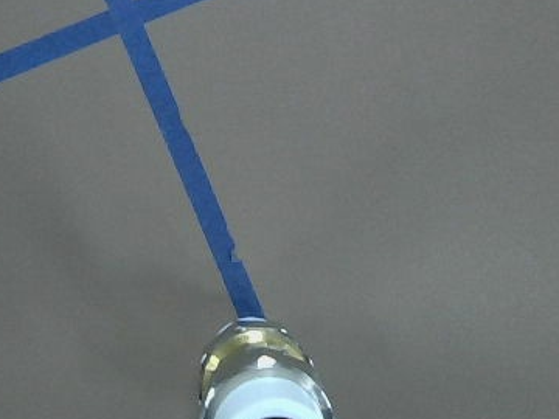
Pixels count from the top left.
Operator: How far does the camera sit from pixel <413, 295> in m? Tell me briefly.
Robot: Looks like 0.297 metres.
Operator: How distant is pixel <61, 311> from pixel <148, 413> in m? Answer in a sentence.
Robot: It comes to 0.054 metres.
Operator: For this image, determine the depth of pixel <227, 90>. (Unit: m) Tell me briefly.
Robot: Roughly 0.282 metres from the viewpoint.
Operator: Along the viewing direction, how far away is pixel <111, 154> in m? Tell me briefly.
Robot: 0.279 metres or so.
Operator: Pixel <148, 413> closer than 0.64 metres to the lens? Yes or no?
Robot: Yes
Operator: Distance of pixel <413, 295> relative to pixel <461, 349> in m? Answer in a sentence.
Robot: They're about 0.031 metres apart.
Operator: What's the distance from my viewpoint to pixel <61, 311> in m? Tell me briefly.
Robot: Approximately 0.281 metres.
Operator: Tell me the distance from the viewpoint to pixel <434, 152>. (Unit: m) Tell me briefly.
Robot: Approximately 0.294 metres.
